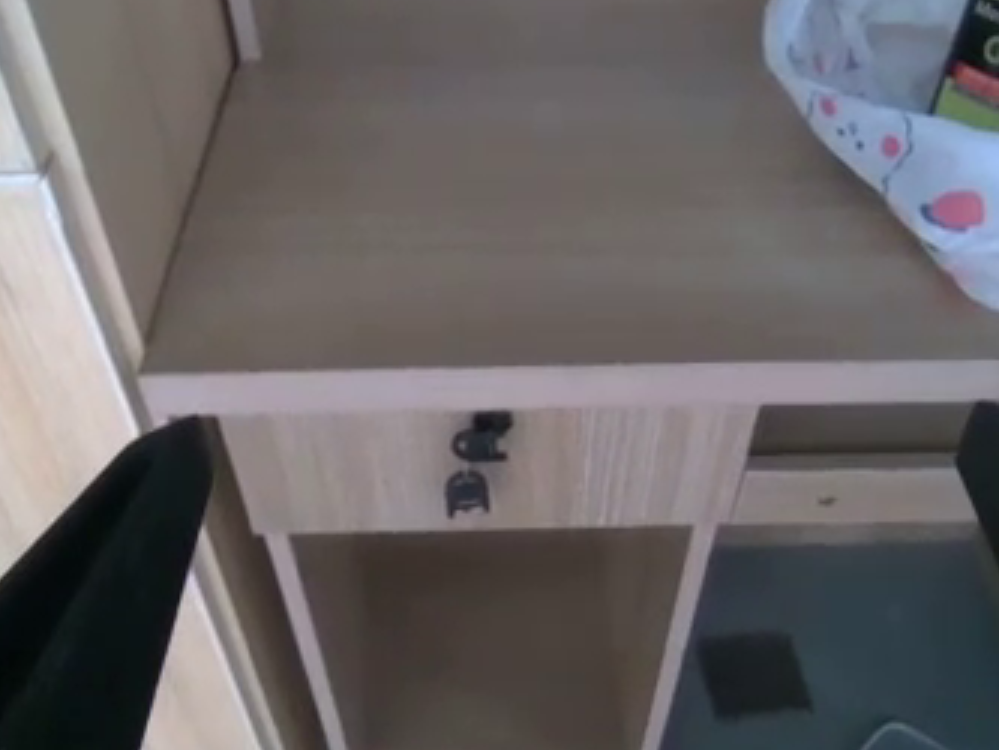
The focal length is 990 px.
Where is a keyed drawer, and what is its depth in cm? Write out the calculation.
Pixel: (604, 466)
Edge pixels: (239, 475), (743, 465)
Span in the image = √((743 − 239)² + (475 − 465)²) = 504 px
Actual span ≈ 29.2 cm
Distance = focal length × actual span ÷ span in the image = 990 × 29.2 ÷ 504 = 57.4 cm
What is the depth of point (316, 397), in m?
0.505
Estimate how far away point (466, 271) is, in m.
0.543
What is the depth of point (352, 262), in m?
0.547
